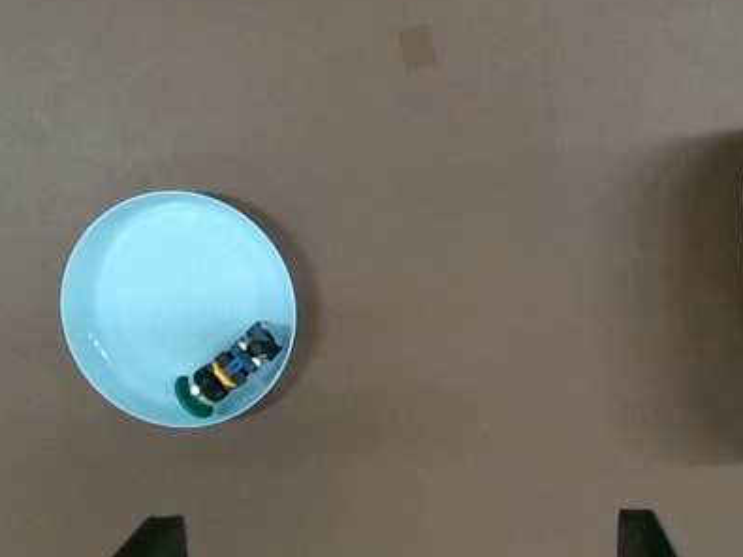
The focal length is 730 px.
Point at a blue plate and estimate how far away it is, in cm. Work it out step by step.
Location: (173, 271)
Edges: (61, 309), (296, 309)
Span in pixels = 296 - 61 = 235 px
True span ≈ 18.5 cm
Distance = focal length · true span / span in pixels = 730 · 18.5 / 235 = 57.5 cm
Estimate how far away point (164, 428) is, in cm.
59.0
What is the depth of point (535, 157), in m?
0.547
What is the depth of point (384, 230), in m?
0.560
